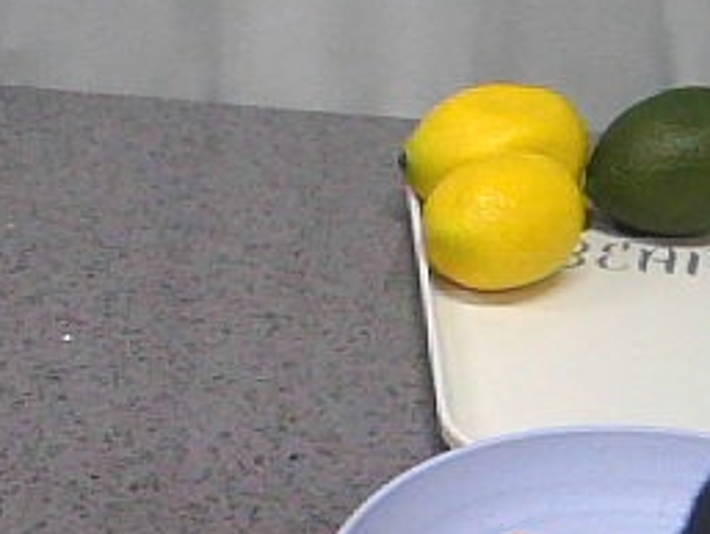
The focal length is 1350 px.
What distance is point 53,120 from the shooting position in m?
0.716

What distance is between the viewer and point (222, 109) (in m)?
0.759

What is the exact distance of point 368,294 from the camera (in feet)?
1.878

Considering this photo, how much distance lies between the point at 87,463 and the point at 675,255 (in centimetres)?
31.0

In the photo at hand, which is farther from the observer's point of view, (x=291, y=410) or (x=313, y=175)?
(x=313, y=175)

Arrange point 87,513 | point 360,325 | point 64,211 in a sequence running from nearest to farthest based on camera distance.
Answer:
point 87,513, point 360,325, point 64,211

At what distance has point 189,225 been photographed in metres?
0.616

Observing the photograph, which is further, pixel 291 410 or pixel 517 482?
pixel 291 410

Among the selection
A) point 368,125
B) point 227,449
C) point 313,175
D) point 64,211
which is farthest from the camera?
point 368,125

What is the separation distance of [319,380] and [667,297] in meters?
0.175

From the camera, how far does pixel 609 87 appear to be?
0.774m

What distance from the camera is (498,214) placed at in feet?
1.812

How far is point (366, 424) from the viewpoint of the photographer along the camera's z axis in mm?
480

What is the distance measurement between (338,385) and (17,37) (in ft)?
1.135

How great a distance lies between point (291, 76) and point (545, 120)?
0.646 feet

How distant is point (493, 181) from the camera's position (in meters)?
0.563

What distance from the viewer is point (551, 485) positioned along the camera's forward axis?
423 mm

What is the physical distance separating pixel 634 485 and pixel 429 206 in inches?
7.10

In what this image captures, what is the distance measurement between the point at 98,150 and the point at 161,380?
0.734 feet

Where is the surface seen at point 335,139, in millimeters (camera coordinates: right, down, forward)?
(-11, -68, 732)

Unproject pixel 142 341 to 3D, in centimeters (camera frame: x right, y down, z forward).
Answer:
(-8.2, 2.9, 51.7)

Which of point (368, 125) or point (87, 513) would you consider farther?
point (368, 125)

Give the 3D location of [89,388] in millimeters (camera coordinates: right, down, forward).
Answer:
(-96, 44, 483)
